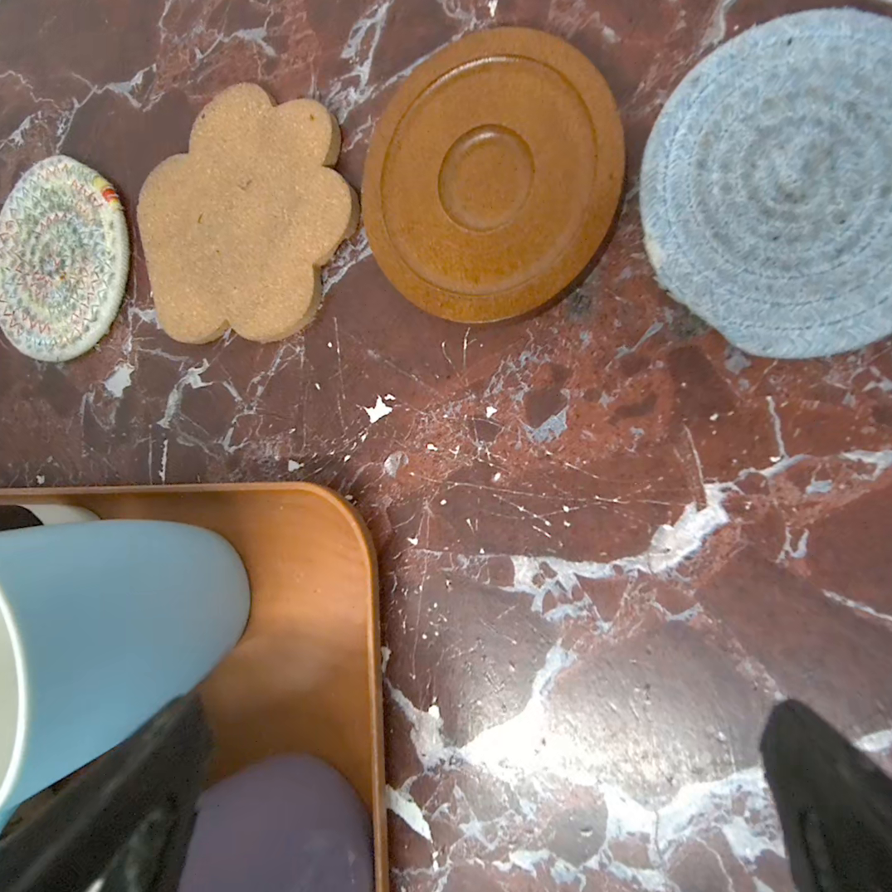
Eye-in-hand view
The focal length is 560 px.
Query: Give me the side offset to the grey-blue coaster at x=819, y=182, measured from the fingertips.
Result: It's 11.7 centimetres to the right.
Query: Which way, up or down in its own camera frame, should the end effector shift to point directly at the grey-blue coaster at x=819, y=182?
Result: Shift up.
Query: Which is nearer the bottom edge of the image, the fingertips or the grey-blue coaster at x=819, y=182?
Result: The fingertips are nearer the bottom of the image than the grey-blue coaster at x=819, y=182.
